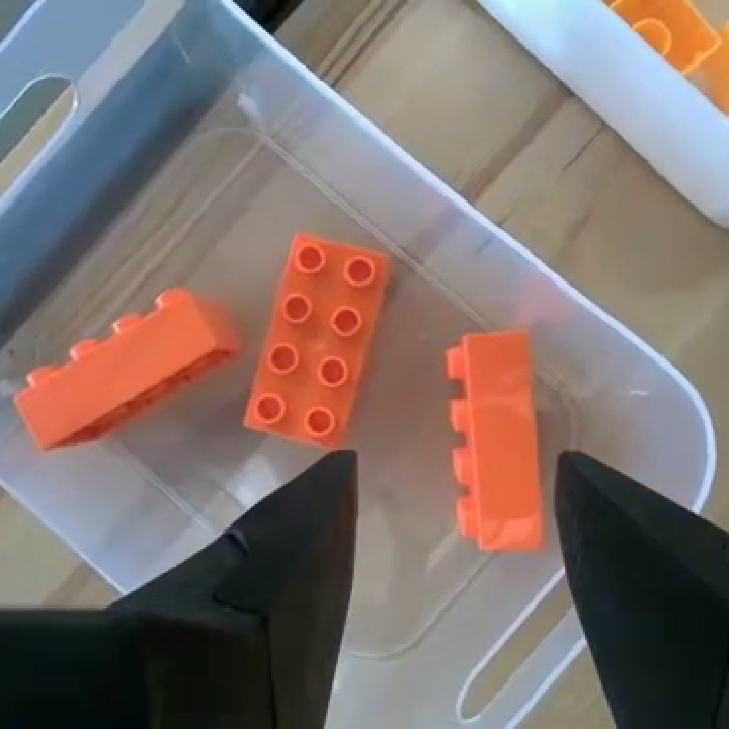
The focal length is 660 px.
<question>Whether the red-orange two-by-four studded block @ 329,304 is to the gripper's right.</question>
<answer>No</answer>
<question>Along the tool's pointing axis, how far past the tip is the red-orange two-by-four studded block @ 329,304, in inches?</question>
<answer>4.0 inches</answer>
